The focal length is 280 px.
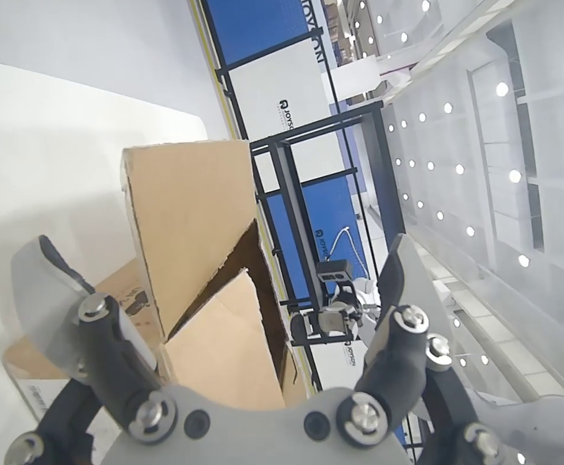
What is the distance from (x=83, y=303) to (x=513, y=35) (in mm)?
5342

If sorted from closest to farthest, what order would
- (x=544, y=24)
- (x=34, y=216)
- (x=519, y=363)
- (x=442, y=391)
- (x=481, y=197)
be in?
(x=442, y=391)
(x=34, y=216)
(x=544, y=24)
(x=519, y=363)
(x=481, y=197)

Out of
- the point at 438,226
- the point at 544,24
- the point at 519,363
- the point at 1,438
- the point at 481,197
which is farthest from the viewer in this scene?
the point at 438,226

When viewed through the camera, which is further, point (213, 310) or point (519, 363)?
point (519, 363)

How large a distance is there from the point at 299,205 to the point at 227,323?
97.8cm

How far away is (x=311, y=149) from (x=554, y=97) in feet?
10.12

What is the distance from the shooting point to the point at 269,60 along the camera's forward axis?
2845 millimetres

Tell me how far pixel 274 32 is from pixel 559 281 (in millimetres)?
4880

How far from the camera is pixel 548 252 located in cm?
401.7

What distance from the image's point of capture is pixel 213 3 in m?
2.75

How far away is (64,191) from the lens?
11.48 inches

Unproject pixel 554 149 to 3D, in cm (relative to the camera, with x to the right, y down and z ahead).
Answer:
(342.9, -104.4, 354.8)

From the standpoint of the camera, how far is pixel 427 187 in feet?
19.64

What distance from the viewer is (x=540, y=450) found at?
481 millimetres

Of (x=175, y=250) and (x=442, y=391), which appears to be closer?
(x=442, y=391)

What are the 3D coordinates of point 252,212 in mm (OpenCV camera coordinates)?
(-46, -30, 429)

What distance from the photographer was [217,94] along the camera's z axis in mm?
2878

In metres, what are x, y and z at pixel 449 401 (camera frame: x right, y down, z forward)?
(0.045, 0.046, 0.078)

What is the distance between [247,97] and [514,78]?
11.946 feet

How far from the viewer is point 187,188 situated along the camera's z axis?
0.21 m

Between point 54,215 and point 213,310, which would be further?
point 54,215

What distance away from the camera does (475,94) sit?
4402 millimetres

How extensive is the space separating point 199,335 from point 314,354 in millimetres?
3793
